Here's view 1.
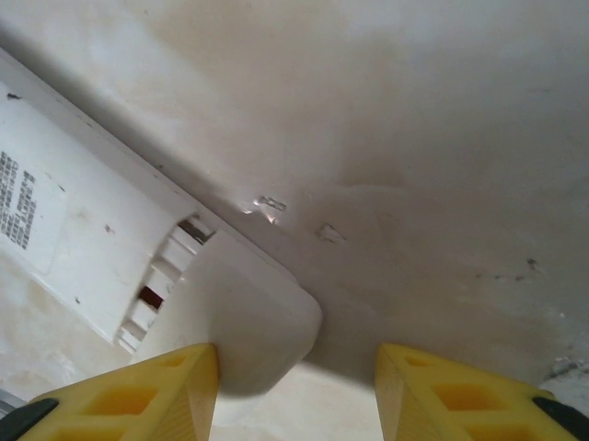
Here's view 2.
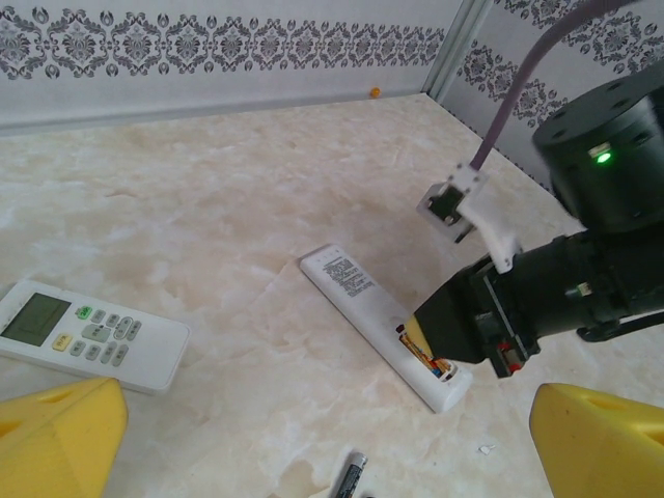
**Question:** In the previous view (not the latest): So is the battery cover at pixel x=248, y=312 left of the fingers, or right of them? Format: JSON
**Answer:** {"value": "left"}

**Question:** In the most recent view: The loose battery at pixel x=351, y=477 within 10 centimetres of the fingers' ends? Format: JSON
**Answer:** {"value": false}

